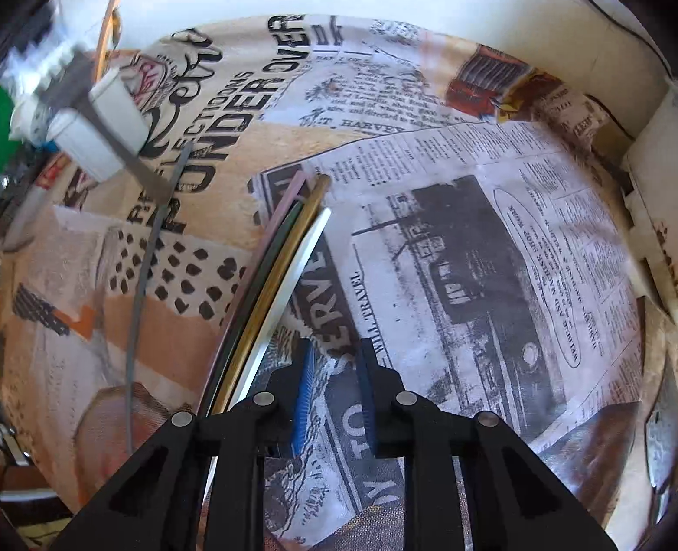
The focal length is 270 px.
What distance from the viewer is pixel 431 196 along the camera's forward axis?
155 mm

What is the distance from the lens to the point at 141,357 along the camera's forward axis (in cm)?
12.4

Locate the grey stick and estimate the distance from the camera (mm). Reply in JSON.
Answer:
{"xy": [141, 291], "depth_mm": 139}

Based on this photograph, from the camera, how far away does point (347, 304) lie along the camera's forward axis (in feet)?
0.434

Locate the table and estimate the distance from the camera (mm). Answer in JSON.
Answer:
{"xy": [471, 299], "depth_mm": 132}

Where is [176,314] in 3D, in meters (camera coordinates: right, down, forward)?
(-0.094, 0.022, 0.134)

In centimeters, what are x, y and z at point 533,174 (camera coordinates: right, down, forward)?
(16.1, -8.5, 16.7)

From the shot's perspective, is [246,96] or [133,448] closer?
[133,448]

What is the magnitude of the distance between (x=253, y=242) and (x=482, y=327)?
0.136m

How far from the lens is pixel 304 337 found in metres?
0.129

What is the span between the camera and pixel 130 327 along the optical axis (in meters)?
0.131

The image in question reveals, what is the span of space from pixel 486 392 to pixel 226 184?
8.03 inches

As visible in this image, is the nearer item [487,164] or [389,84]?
[487,164]

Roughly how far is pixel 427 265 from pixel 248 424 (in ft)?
0.375

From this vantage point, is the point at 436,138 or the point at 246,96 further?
the point at 246,96

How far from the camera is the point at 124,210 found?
6.45 inches

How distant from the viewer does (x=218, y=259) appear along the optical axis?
0.145m

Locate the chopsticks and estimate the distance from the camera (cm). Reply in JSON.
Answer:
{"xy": [280, 278], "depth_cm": 13.5}

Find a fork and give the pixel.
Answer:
[81,96]

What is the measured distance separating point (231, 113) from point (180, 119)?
6.5cm

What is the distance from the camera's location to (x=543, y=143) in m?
0.183
